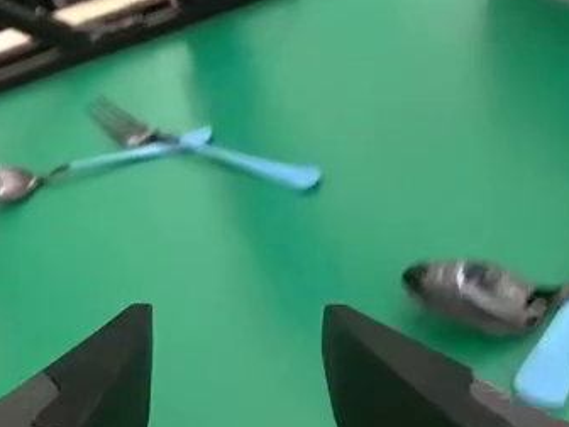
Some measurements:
Looking at point [175, 66] and point [454, 61], what sits nearer the lens is point [454, 61].
The depth at point [129, 31] is 53.3 cm.
Seen from the camera, point [551, 273] lies at a depth of 28.6 cm.
Measured from the camera, point [458, 95] is 40.1 cm away.
Point [351, 214] appears at a camera distance of 33.1 cm.
Point [408, 200] lies at roughly 33.3 cm from the camera.
